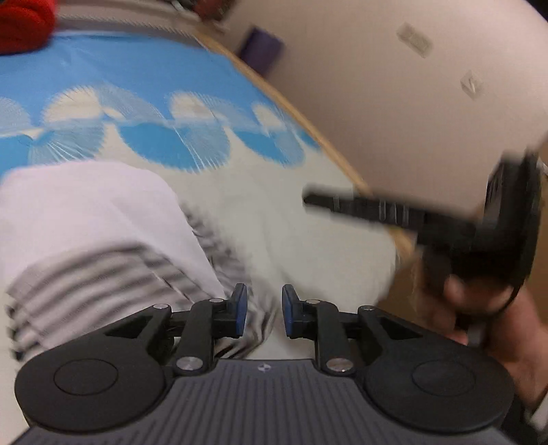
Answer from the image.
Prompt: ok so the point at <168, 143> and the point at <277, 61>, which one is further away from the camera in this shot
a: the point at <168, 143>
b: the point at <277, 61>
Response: b

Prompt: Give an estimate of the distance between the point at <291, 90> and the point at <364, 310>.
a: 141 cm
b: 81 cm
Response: a

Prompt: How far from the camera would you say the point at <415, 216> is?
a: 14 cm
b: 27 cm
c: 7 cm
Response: a

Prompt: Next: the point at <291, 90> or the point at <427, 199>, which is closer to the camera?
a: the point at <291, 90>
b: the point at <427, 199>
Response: b

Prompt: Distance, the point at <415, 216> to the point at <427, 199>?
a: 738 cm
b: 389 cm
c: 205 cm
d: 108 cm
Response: d

